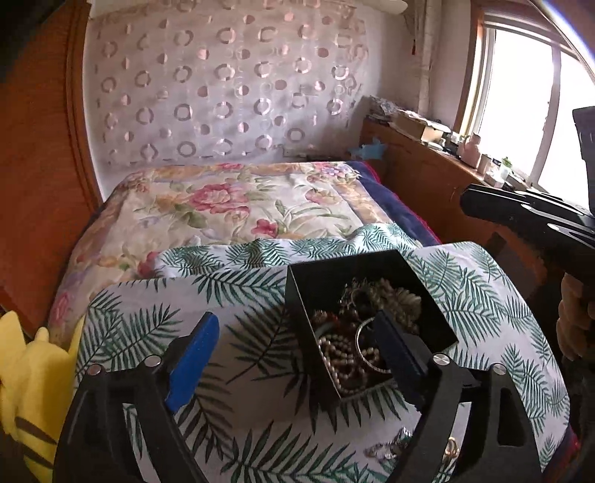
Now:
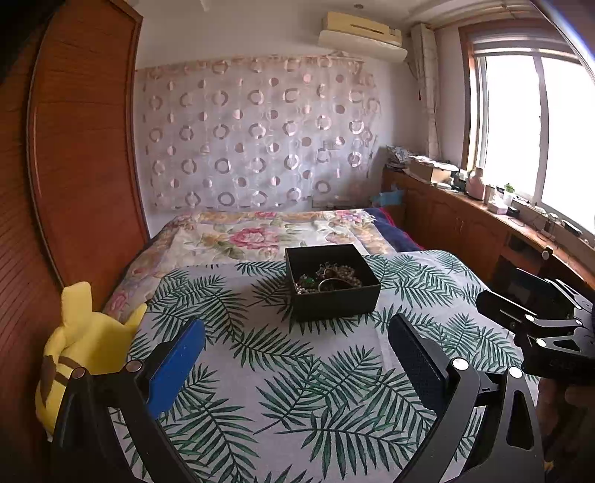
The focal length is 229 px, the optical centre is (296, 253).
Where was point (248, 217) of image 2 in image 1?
[210, 171]
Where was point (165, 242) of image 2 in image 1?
[113, 211]
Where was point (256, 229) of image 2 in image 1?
[220, 185]
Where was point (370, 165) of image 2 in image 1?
[350, 114]
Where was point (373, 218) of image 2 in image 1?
[357, 173]
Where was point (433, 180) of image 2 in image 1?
[424, 139]
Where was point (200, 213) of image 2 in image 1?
[154, 170]
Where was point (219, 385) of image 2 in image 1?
out of view
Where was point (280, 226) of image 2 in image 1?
[249, 181]
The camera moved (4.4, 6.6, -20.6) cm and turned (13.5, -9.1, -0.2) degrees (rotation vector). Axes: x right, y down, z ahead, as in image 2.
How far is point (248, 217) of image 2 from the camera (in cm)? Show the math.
In image 1: (210, 171)
Lens distortion: too large to triangulate
Estimated depth ≈ 142.5 cm
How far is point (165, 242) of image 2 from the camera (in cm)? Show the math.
In image 1: (113, 211)
Lens distortion: too large to triangulate
Estimated depth ≈ 105.4 cm
